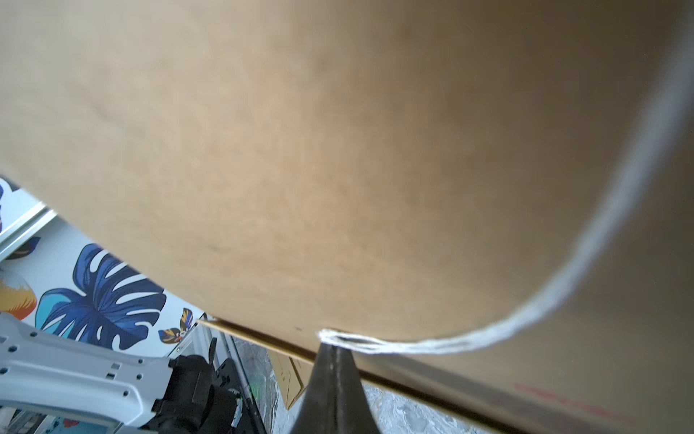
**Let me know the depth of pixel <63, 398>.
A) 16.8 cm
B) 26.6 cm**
B

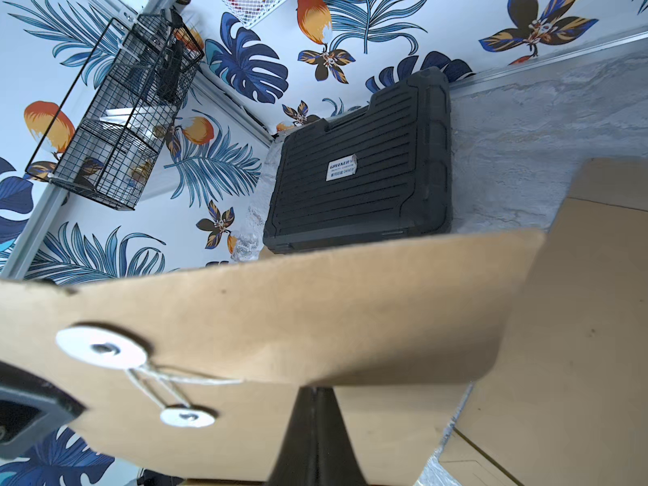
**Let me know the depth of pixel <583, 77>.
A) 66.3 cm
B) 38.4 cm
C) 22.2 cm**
B

